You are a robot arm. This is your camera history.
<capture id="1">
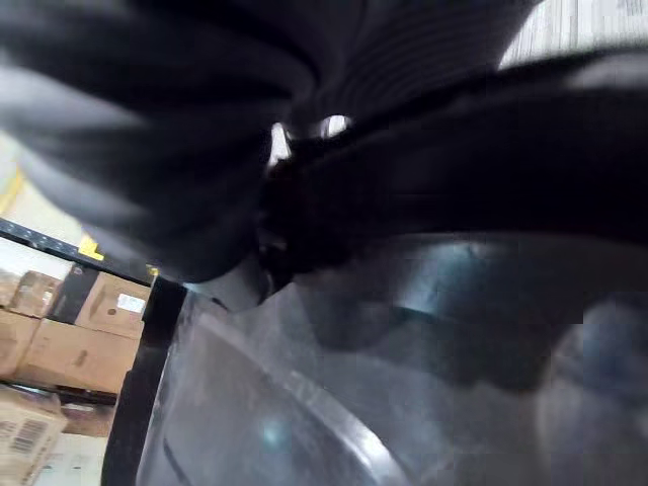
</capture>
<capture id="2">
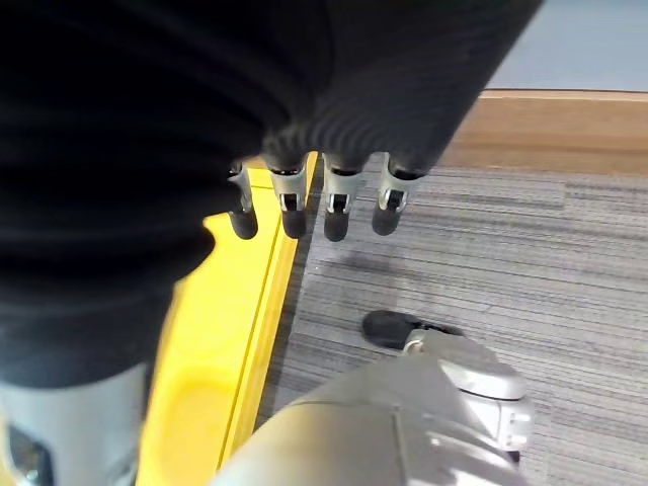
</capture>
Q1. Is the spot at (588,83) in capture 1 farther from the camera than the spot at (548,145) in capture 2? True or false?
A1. False

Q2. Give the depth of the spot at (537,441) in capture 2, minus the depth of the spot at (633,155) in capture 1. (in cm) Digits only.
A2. 42.0

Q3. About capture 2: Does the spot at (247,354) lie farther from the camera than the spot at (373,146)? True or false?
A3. True

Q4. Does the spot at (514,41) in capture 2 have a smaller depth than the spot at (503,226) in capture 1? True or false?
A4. True

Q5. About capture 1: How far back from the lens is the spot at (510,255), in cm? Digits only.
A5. 8.8

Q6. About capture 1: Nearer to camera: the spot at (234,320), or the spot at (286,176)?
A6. spot at (286,176)

